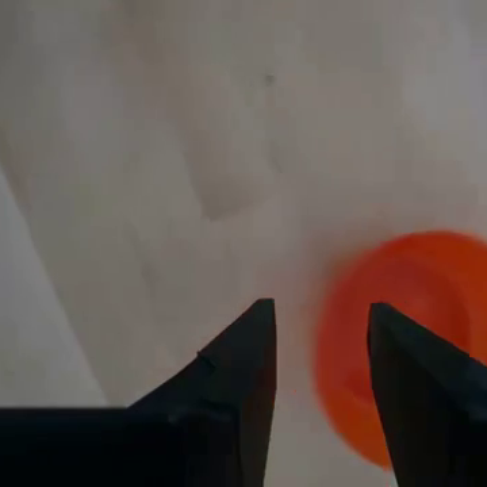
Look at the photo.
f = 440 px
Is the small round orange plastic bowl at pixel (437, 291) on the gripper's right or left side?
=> right
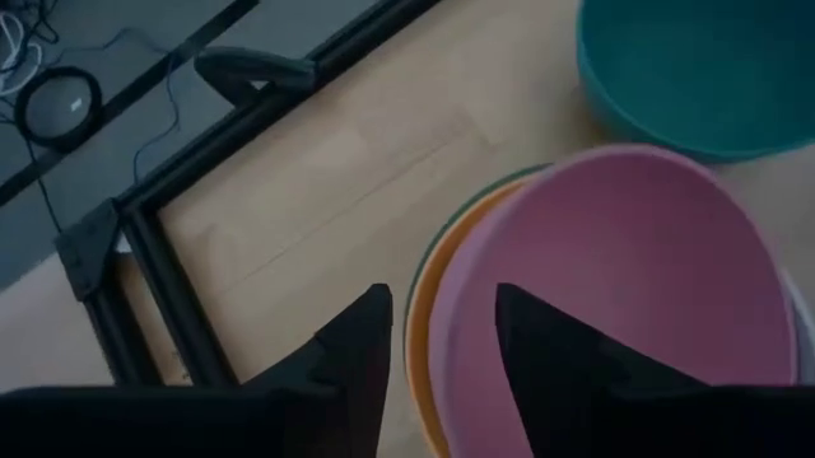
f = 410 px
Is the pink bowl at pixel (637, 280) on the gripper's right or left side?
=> right
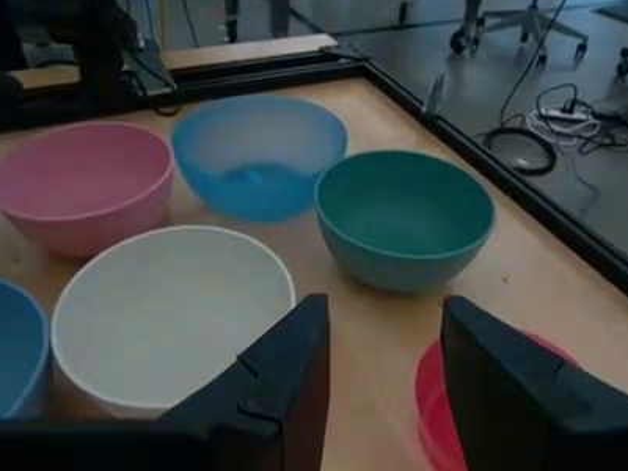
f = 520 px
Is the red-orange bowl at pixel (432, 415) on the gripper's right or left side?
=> right
